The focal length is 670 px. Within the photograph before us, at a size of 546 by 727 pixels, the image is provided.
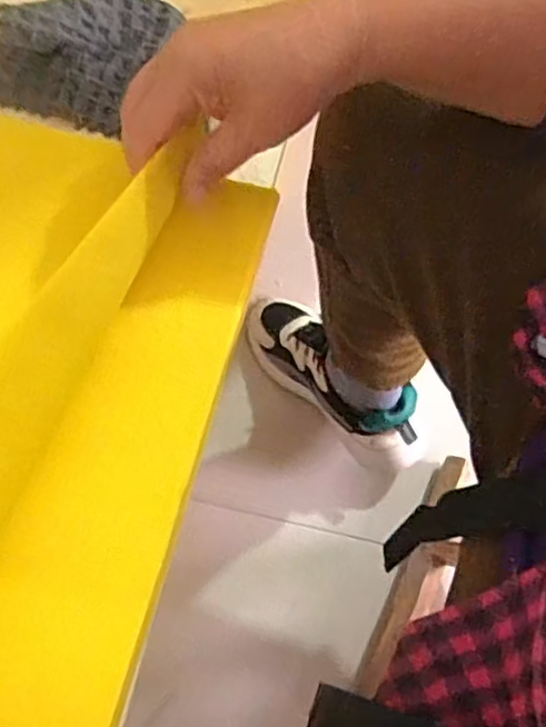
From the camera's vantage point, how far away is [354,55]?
31.0 centimetres

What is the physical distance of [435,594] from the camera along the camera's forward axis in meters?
0.71

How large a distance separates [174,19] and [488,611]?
1.354 ft

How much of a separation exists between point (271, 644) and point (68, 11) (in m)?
0.62

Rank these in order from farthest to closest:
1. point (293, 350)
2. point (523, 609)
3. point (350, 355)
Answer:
1. point (293, 350)
2. point (350, 355)
3. point (523, 609)

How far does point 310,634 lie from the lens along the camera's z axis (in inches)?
28.46

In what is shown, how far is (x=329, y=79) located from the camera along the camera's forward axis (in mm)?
317

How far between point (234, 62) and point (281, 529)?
55.9 centimetres

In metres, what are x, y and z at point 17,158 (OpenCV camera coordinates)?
(-0.146, -0.116, 0.374)

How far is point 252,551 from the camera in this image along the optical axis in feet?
2.46

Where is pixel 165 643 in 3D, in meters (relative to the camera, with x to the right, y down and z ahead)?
(-0.121, 0.309, 0.724)

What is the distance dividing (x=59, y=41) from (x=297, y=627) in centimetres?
59.8

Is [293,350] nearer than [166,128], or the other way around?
[166,128]

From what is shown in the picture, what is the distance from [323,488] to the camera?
785 mm

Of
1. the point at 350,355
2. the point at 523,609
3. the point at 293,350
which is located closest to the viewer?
the point at 523,609

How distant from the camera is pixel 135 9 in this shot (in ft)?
1.50

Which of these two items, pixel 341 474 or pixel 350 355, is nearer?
pixel 350 355

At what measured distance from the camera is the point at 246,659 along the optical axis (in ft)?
2.35

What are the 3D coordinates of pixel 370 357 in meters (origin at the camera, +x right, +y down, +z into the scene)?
(0.085, -0.004, 0.608)

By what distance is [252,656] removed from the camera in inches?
28.21

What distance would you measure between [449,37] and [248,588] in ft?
1.93

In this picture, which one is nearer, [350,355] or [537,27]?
[537,27]

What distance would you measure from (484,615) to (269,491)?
0.47 metres
